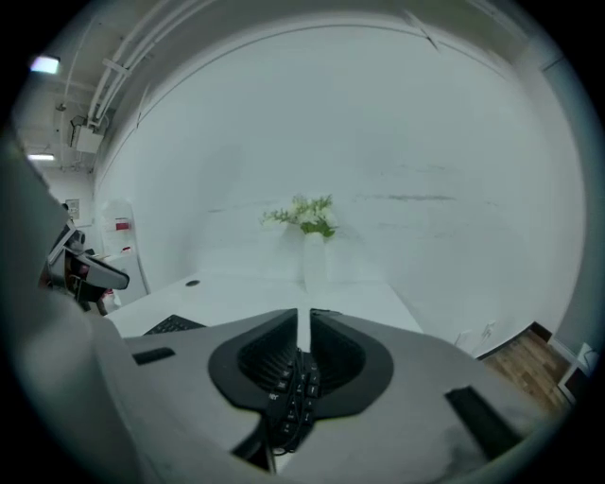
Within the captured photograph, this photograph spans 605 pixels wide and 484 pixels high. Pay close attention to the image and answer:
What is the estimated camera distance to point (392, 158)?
41.9 centimetres

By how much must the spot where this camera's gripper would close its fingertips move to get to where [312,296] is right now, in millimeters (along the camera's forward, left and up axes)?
(344, -38, -137)

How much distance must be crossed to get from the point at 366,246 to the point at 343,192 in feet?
0.669

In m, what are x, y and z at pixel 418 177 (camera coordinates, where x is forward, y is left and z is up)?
(0.405, -0.413, 0.220)

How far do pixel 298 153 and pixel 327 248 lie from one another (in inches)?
14.48

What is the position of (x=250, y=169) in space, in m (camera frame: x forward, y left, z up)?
(0.532, 0.212, 0.283)

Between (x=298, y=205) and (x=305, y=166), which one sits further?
(x=305, y=166)

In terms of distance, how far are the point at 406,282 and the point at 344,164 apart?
1.600 ft

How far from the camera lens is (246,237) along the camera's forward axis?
0.569m

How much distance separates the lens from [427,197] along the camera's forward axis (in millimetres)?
405

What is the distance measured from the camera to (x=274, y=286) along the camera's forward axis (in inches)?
20.65

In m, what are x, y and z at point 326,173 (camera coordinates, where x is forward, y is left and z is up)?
(0.475, -0.084, 0.231)

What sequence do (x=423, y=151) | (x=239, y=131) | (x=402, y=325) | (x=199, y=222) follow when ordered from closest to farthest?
(x=402, y=325), (x=423, y=151), (x=239, y=131), (x=199, y=222)

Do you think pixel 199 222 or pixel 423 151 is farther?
pixel 199 222

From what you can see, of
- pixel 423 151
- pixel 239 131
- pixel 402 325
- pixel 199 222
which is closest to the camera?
pixel 402 325

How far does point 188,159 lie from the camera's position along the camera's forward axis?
605mm

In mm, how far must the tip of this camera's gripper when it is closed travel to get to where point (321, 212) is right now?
328

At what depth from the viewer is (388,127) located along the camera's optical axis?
0.404m

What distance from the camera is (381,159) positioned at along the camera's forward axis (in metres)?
0.428

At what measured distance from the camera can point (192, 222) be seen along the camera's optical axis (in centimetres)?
63.5

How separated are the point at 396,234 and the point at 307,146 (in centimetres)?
45.4

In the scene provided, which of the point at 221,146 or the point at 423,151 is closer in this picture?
the point at 423,151

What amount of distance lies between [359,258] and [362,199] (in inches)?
8.09

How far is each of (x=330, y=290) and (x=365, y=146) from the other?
524 mm

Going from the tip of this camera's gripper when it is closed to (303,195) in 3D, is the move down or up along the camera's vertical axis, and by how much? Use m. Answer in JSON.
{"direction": "up", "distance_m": 0.210}

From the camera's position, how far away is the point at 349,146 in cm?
44.7

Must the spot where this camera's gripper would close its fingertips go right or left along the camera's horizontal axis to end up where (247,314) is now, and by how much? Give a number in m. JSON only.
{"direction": "left", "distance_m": 0.157}
